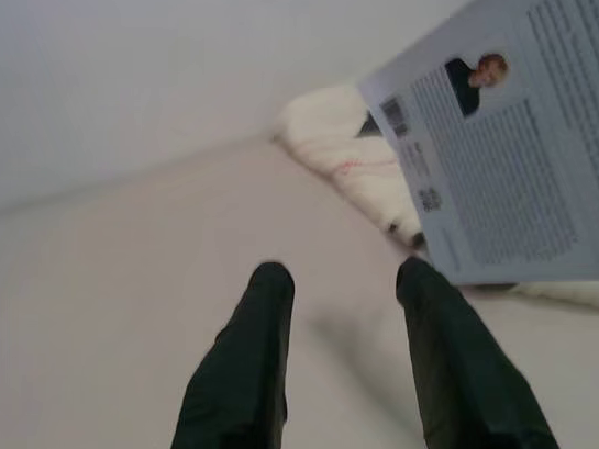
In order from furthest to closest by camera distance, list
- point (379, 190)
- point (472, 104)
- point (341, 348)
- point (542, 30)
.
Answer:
1. point (379, 190)
2. point (341, 348)
3. point (472, 104)
4. point (542, 30)

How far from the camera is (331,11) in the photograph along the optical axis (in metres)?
0.832

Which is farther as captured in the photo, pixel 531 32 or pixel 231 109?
pixel 231 109

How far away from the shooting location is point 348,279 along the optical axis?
22.27 inches

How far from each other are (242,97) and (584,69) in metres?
0.714

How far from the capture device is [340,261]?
0.591 meters

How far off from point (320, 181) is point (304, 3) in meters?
0.345

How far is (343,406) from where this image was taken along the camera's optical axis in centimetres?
43.8

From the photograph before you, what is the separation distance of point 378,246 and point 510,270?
335mm

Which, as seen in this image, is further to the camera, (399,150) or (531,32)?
(399,150)

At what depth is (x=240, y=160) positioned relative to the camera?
83.4 centimetres

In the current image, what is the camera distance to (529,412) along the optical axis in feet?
0.212

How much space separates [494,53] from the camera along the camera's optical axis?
0.718 ft

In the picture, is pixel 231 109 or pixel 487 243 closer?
pixel 487 243

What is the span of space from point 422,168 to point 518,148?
6.9 cm

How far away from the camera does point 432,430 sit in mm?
76

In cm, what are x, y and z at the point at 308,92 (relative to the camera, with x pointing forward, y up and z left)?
(88.6, 26.4, -1.7)

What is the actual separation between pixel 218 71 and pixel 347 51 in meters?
0.262

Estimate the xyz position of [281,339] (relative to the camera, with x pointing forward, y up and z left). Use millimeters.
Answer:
(80, -20, 3)

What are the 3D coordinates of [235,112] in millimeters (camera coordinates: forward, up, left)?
(853, 215, 122)

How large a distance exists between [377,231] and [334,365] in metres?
0.223

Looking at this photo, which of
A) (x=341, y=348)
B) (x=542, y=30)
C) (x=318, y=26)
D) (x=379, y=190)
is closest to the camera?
(x=542, y=30)

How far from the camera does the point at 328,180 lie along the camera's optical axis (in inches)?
29.38
